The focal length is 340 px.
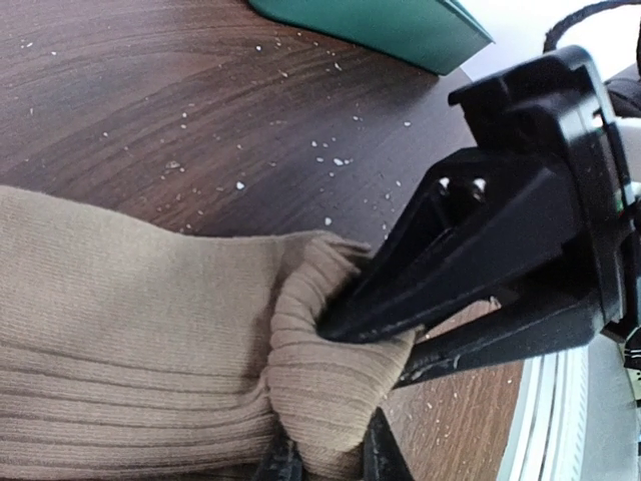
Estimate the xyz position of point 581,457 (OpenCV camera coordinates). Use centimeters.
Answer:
(22.6, 18.6, 20.4)

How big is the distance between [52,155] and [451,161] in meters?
0.137

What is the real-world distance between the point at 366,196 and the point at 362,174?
15 millimetres

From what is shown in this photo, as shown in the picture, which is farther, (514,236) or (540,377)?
(540,377)

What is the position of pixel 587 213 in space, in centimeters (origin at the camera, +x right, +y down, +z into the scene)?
(6.5, -0.9, 6.7)

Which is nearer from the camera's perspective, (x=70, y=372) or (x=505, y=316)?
(x=70, y=372)

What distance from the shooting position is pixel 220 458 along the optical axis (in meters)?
0.080

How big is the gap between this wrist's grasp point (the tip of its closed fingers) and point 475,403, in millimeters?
103

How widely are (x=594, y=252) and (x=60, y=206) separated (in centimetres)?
15.1

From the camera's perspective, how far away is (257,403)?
0.089 m

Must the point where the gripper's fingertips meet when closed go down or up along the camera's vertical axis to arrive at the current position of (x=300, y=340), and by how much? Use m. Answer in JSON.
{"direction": "up", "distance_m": 0.028}

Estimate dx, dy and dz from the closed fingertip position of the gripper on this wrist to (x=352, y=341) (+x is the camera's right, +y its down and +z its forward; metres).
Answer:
(0.005, -0.028, -0.006)

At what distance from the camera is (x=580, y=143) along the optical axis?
0.063m

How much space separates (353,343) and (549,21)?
65.8cm

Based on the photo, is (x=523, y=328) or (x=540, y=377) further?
(x=540, y=377)

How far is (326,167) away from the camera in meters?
0.162

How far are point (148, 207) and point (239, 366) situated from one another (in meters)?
0.060

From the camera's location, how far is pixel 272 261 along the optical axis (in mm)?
116

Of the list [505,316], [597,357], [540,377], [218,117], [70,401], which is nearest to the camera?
[70,401]

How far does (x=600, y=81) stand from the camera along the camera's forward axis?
62 mm

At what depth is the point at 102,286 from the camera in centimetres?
7.8

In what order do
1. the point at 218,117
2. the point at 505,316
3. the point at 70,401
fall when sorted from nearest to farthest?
the point at 70,401 < the point at 505,316 < the point at 218,117

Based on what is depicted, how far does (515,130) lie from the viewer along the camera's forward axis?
0.079 metres

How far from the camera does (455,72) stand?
1.419ft

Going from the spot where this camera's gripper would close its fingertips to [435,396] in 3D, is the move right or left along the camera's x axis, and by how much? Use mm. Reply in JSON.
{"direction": "right", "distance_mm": 48}

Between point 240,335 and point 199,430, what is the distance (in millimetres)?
31

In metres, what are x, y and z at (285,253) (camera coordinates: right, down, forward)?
(-0.016, 0.001, 0.120)
